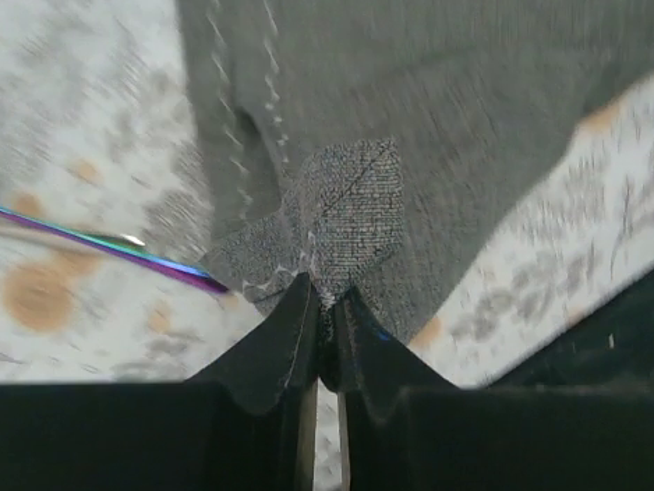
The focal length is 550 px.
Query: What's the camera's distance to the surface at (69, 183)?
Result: 33.3 cm
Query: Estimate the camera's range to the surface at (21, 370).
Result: 36.0 cm
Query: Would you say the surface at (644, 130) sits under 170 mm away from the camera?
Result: No
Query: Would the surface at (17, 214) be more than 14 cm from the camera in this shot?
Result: Yes
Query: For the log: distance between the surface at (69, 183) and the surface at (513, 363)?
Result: 30.6 cm
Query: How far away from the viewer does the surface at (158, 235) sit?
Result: 34.1 cm
